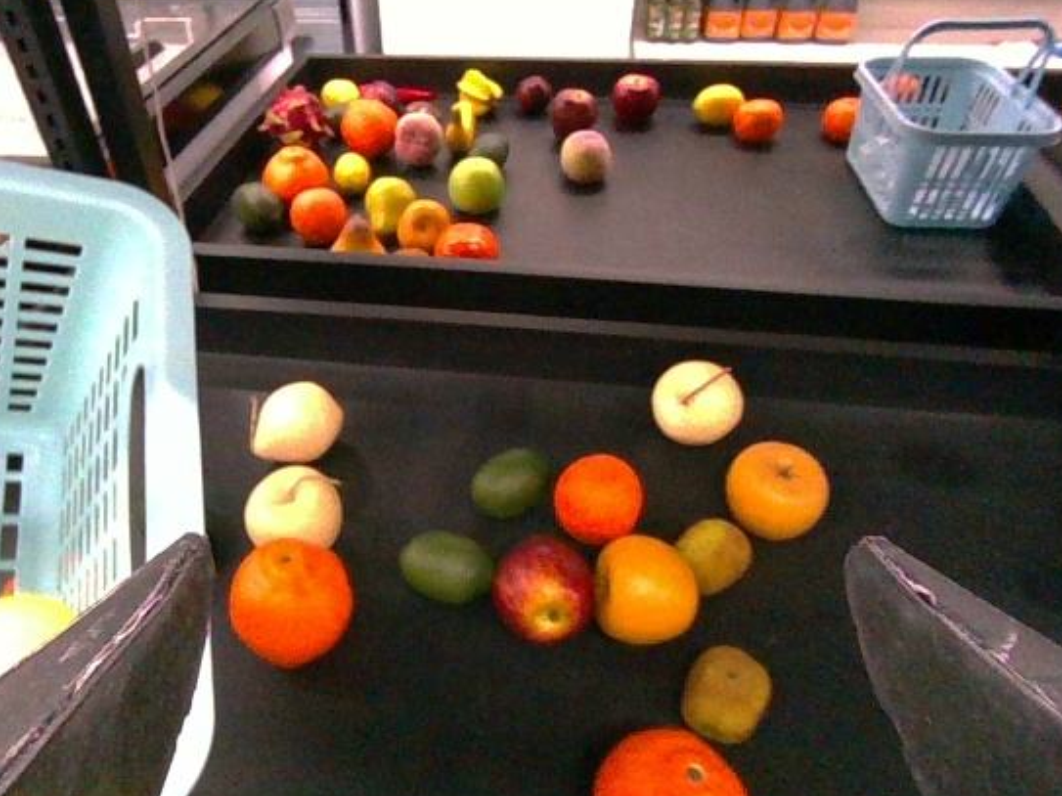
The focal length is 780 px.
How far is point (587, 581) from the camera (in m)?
0.625
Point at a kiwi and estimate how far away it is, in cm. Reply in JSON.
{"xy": [728, 693], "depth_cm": 56.3}
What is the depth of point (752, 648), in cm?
63.7
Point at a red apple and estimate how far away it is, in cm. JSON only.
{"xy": [542, 587], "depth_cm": 61.0}
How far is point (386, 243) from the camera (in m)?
1.133
